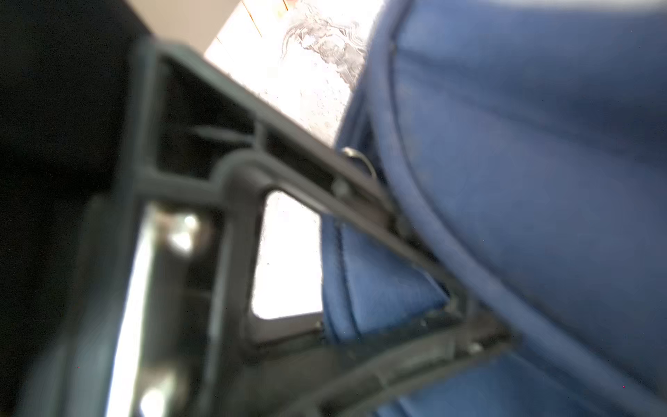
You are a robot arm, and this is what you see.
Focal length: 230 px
> depth of point <334, 65>
Use cm. Format: JSON
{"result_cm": 27.9}
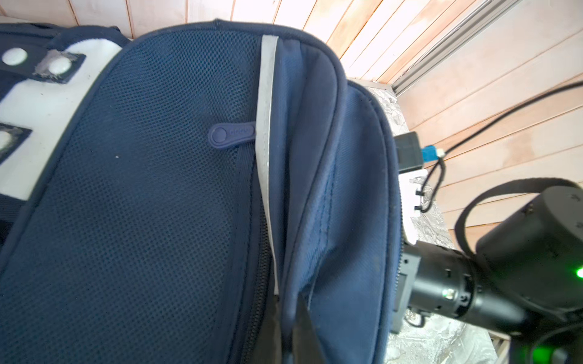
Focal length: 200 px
> depth of point <244, 135>
Use cm. Format: JSON
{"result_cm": 12.5}
